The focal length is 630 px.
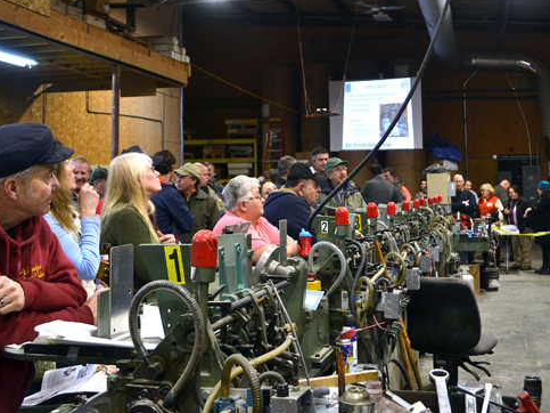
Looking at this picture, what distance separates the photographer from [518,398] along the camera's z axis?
190 centimetres

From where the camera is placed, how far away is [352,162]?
1267 cm

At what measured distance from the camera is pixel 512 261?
1115 cm

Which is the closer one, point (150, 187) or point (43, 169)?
point (43, 169)

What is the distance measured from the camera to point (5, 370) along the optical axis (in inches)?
56.7

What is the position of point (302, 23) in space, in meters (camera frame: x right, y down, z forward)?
(0.60, -3.95, 13.57)

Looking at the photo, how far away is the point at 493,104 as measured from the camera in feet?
44.2

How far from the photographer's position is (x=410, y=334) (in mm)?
3395

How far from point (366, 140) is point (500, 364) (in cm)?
801

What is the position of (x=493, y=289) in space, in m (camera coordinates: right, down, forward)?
(2.72, 1.03, 7.69)

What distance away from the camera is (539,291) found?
24.8 ft

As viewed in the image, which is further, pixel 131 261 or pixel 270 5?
pixel 270 5

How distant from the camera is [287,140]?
42.2ft

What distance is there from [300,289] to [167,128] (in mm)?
8208

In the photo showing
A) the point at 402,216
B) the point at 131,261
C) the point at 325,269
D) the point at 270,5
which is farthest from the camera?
the point at 270,5

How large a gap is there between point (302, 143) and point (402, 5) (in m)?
3.36

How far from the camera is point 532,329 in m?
5.58

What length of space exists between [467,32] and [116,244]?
1221 centimetres

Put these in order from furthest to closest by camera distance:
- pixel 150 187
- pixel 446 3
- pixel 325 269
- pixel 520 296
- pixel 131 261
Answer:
pixel 520 296
pixel 150 187
pixel 325 269
pixel 446 3
pixel 131 261

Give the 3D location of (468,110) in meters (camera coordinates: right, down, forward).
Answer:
(4.25, -2.11, 13.60)

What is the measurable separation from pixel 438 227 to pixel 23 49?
13.2 feet

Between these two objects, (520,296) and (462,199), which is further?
(462,199)

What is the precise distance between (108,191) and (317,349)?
1328 mm
